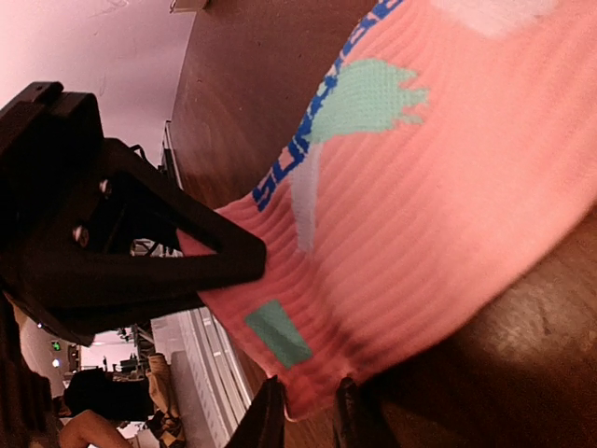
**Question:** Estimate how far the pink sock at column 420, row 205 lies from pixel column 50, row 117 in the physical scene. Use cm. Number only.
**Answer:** 11.4

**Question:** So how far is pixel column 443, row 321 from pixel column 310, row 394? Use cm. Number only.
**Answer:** 4.9

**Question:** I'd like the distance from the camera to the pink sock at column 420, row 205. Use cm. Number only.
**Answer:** 6.8

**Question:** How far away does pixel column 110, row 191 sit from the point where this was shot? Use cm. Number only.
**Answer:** 9.9

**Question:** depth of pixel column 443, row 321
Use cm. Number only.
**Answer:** 6.5

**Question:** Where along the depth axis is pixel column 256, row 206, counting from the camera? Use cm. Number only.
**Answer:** 13.1

